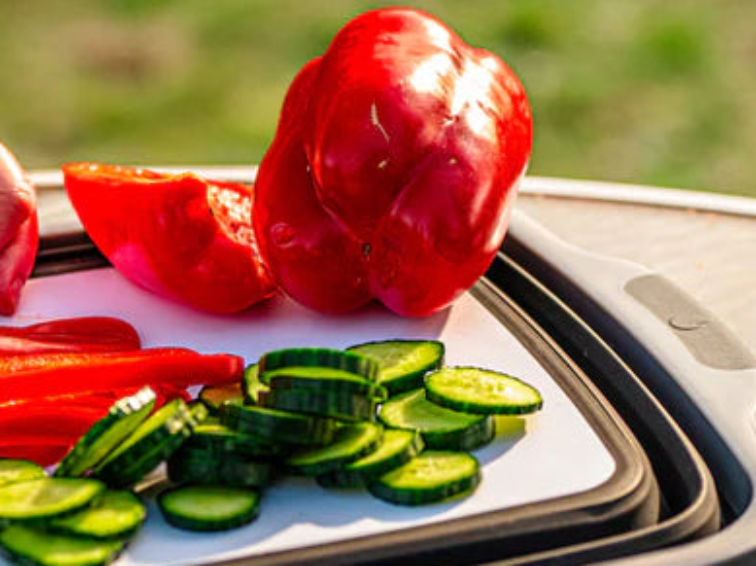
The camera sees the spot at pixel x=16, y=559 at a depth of 81.0 cm.
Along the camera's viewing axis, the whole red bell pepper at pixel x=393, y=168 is 94.5 cm out.
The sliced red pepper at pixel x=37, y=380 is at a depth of 90.4 cm.
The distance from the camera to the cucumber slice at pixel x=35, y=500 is 82.6 cm.
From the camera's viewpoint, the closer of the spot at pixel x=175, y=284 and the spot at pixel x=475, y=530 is the spot at pixel x=475, y=530.
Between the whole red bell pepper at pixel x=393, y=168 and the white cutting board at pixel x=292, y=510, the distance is 15.2 cm.
